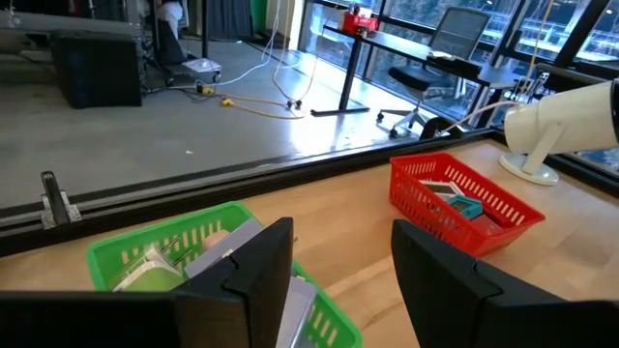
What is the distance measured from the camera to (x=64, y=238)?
265 millimetres

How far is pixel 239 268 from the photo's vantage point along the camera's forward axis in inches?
2.69

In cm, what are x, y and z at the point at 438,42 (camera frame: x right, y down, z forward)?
(125.0, -134.0, 308.1)

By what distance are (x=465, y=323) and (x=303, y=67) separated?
4614 millimetres

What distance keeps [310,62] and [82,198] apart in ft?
12.43

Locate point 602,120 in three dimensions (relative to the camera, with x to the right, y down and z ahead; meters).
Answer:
(0.441, -0.087, 0.471)

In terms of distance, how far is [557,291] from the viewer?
13.05 inches

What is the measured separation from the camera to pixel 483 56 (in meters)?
3.31

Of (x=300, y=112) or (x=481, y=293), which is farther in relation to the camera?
(x=300, y=112)

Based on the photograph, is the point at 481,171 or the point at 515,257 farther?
the point at 481,171

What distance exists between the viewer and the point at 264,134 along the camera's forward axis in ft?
8.03

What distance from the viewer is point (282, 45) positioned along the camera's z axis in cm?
506.8

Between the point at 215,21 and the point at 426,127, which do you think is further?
the point at 215,21

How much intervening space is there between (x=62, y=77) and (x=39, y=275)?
2.60 meters

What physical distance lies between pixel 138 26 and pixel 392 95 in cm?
277.7

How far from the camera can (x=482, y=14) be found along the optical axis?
107.41 inches

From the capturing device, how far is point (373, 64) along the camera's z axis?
160.48 inches

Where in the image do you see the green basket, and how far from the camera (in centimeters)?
(145,241), 22.1 centimeters
